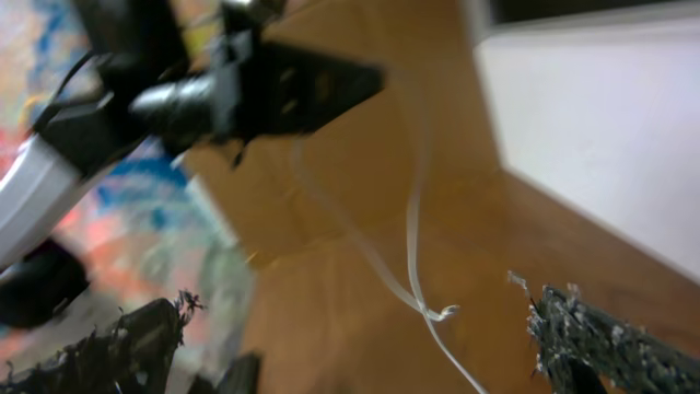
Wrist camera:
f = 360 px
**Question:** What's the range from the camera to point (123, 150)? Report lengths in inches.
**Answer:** About 11.3 in

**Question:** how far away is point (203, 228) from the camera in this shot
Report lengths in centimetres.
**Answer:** About 104.0 cm

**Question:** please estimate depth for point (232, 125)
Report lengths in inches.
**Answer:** About 9.0 in

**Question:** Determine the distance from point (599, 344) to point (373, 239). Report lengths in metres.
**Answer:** About 0.903 m

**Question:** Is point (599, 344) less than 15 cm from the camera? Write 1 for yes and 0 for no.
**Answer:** 1

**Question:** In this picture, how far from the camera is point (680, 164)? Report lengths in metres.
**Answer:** About 0.465 m

